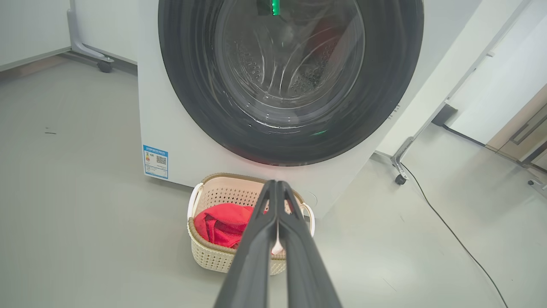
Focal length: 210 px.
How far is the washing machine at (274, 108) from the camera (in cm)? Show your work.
Real span ≈ 54.6 cm
Edges: (139, 108), (397, 108)
Apparent span = 397 - 139 = 258 px
Distance = focal length * real span / apparent span = 210 * 54.6 / 258 = 44.4 cm
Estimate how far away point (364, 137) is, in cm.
43.9
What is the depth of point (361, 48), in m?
0.39
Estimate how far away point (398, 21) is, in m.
0.33
